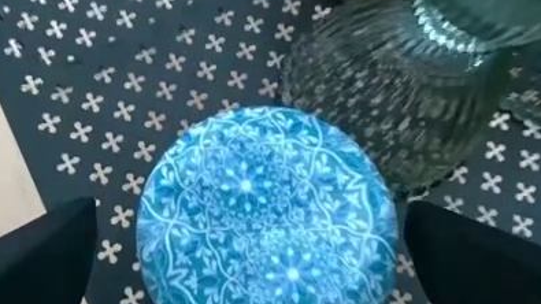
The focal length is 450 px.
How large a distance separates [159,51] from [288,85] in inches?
1.89

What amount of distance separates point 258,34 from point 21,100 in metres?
0.087

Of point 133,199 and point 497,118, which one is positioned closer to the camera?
point 133,199

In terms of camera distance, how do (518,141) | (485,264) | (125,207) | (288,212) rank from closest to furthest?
(485,264), (288,212), (125,207), (518,141)

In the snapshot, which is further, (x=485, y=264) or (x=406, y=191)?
(x=406, y=191)

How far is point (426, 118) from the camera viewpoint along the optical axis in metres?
0.122

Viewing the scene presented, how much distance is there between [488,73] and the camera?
0.373 feet

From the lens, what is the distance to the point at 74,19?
0.154 meters

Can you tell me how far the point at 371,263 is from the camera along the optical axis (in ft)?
0.343

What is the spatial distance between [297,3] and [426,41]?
75 mm

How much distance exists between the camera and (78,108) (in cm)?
14.6

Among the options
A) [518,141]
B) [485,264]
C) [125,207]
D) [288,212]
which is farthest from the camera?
[518,141]

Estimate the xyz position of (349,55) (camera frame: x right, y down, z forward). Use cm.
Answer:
(2.1, -2.6, 12.2)

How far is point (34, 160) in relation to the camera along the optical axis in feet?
0.457

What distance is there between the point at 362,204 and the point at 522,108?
86 millimetres

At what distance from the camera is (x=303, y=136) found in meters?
0.111

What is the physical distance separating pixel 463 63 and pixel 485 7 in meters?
0.026

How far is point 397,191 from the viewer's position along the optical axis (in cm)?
14.8

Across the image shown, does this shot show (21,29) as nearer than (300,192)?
No

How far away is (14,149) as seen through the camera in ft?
0.887

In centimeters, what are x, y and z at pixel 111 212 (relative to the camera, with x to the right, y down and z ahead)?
(-5.1, 2.0, 13.8)

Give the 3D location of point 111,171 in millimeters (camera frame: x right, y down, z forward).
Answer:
(-53, 7, 142)

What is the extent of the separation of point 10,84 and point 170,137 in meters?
0.060
